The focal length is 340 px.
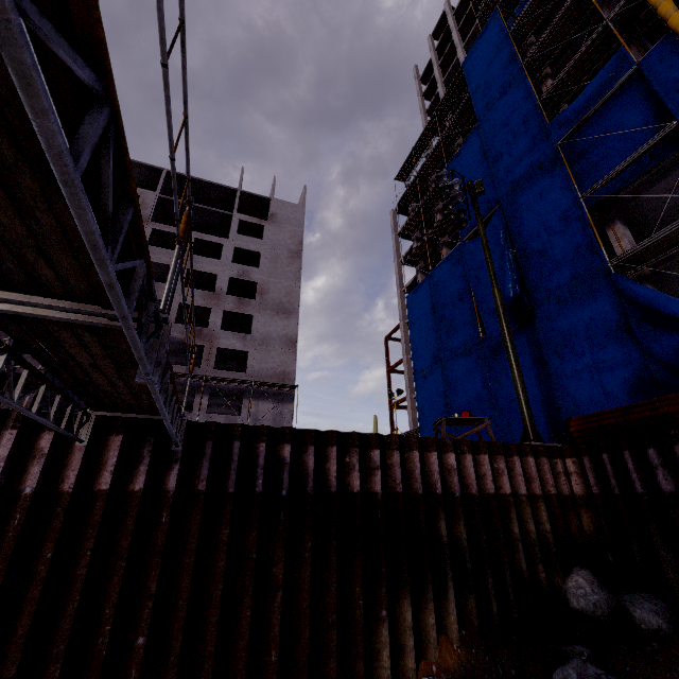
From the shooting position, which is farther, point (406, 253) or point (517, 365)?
point (406, 253)

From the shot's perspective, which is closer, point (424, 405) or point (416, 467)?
point (416, 467)

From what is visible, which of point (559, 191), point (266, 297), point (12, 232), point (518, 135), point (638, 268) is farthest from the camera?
point (266, 297)

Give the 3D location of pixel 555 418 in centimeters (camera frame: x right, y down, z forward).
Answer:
(1024, 375, 1611)

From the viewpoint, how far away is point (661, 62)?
14.1 meters

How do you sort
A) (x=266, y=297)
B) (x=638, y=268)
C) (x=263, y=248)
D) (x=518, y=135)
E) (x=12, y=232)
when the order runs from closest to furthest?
1. (x=12, y=232)
2. (x=638, y=268)
3. (x=518, y=135)
4. (x=266, y=297)
5. (x=263, y=248)

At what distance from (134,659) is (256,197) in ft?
142

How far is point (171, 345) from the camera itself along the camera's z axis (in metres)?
32.3

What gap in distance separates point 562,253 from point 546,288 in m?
1.82

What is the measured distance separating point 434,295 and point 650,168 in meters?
14.3

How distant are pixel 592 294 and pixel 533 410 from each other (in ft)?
20.2

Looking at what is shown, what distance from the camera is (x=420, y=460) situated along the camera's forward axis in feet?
25.8

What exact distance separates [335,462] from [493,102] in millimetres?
27812

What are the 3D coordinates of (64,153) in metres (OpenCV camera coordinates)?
(-0.82, -0.55, 1.01)

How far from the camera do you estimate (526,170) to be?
20094 millimetres

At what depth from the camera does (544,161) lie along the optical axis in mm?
18938

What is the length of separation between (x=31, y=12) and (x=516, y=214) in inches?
928

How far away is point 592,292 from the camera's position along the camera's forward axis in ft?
50.3

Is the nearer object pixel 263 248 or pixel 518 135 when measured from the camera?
pixel 518 135

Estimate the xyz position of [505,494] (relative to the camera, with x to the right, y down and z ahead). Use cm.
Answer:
(402, 376, 822)

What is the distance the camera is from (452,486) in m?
7.83

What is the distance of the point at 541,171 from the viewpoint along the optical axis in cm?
1905

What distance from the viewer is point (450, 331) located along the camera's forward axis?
24719 mm
